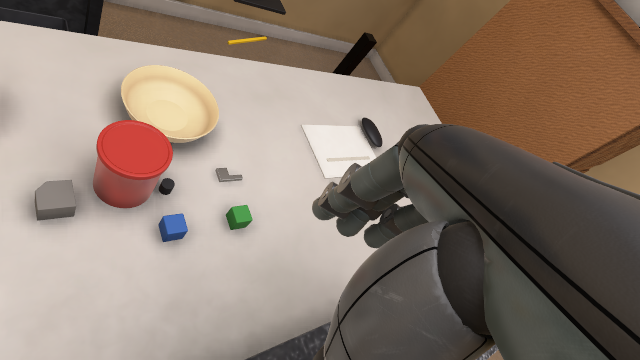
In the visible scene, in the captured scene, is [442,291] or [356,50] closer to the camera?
[442,291]

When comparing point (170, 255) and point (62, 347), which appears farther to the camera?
point (170, 255)

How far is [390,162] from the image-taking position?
0.507 feet

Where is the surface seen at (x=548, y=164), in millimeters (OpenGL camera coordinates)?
(56, 4, -90)

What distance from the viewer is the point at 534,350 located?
6.2 centimetres

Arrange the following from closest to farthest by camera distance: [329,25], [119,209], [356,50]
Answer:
[119,209], [356,50], [329,25]

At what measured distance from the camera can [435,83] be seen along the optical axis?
174.7 centimetres

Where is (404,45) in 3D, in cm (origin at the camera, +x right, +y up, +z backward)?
(65.1, 103.6, -284.5)

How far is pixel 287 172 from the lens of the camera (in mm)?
830

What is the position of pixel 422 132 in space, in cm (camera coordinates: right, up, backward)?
(3.6, 1.7, -13.1)

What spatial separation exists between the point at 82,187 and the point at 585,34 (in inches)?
62.12

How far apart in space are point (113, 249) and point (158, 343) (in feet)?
0.503

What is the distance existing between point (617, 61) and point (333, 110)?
99.4 cm

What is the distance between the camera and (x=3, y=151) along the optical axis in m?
0.539

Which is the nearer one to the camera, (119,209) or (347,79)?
(119,209)

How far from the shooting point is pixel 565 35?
1.342 m

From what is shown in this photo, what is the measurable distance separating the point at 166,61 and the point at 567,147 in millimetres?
1374

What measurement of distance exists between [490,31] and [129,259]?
5.196 feet

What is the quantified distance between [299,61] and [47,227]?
2172mm

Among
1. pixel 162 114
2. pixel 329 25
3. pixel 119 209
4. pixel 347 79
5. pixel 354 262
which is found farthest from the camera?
pixel 329 25

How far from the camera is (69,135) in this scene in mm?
604

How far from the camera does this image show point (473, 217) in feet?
0.283

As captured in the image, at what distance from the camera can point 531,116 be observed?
1446 mm
